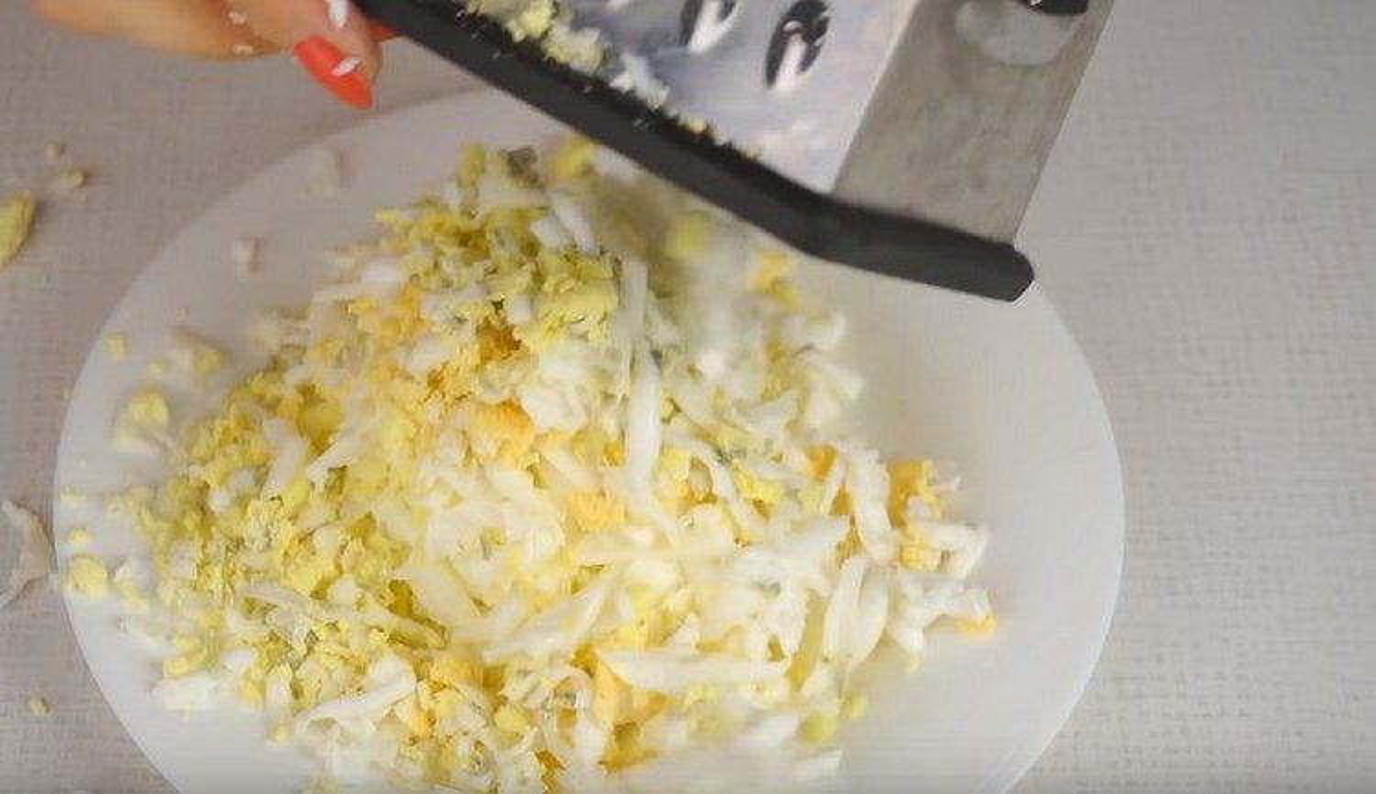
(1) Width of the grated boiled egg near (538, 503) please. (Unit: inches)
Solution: About 6in, judging by the image.
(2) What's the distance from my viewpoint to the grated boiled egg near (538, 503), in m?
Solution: Estimated at 0.40m.
